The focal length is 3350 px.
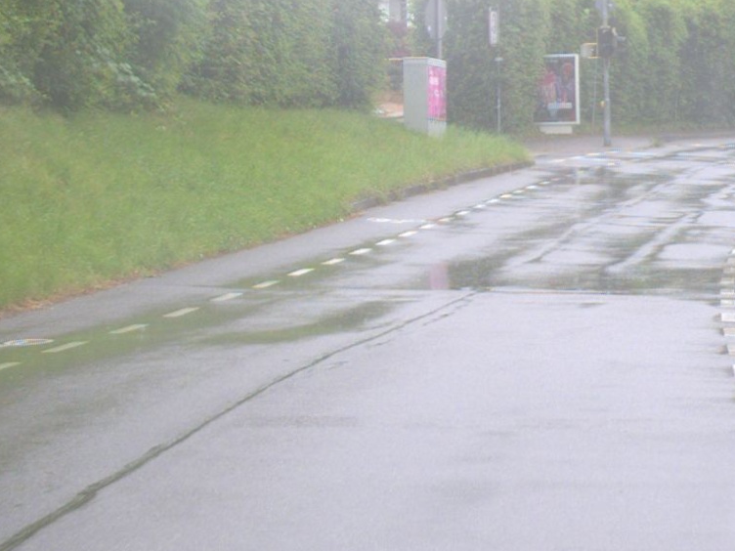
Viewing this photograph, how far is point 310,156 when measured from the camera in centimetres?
4840

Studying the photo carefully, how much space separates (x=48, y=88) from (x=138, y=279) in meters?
12.1

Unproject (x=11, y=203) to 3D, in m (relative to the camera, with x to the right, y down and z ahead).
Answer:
(-3.32, -0.67, 31.52)

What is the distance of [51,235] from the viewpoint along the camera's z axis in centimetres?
3070

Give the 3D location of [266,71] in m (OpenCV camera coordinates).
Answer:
(-1.67, -3.35, 55.71)

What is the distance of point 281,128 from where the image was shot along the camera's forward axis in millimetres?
51779

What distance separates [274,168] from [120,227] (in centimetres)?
1100

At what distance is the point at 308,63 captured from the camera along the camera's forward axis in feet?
194

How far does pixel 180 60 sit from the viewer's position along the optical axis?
4840cm

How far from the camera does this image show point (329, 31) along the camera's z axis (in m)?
61.7

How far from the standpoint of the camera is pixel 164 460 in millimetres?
14980

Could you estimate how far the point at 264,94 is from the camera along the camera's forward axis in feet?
181

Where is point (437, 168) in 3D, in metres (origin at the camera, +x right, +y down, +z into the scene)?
(1.12, -1.69, 53.54)

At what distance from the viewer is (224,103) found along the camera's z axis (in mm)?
51614
